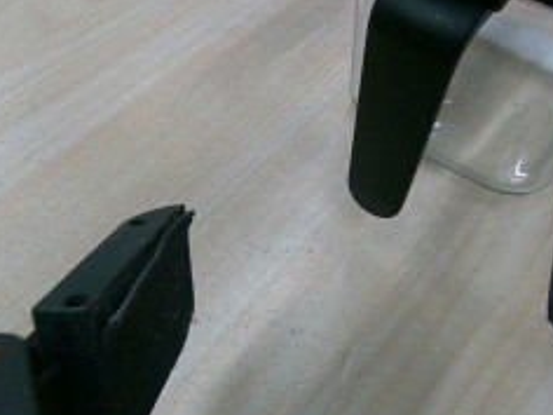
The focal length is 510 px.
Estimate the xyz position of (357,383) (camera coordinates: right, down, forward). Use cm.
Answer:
(2.0, 4.4, 12.5)

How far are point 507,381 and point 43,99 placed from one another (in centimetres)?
16.9

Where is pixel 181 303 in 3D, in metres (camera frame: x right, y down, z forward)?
(-0.017, 0.017, 0.095)

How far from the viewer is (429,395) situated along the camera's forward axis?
4.81 inches

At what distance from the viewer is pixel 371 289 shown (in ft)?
0.452

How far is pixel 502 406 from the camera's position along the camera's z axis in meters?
0.120

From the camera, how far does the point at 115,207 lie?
15.7 cm

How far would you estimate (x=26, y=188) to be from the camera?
6.39 inches

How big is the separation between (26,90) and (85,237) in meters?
0.067

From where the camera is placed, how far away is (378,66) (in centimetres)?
10.1

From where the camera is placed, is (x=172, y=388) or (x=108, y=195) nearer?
(x=172, y=388)

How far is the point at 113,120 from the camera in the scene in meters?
0.175

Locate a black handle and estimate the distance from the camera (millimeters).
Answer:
[399,92], 102 millimeters

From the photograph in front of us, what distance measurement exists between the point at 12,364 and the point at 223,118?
0.391ft

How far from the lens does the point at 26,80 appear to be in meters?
0.187

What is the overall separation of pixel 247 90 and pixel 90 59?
0.059 m

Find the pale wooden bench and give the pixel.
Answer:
(69, 66)

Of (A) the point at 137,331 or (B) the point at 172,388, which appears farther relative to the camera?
(B) the point at 172,388

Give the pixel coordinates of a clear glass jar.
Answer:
(514, 101)

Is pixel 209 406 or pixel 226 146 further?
pixel 226 146
